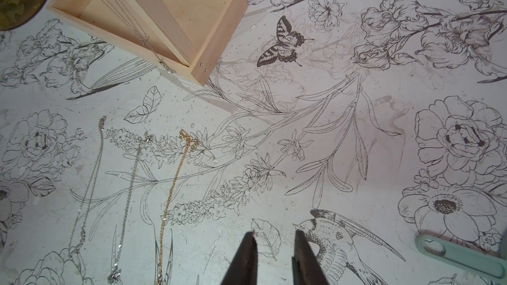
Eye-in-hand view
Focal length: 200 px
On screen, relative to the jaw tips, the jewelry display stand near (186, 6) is higher.
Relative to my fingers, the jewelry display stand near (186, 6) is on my left.
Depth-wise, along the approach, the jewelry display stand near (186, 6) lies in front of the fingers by 13 inches.
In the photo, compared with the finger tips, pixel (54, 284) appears lower.
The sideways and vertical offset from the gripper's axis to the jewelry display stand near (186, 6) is 6 inches left and 5 inches up.
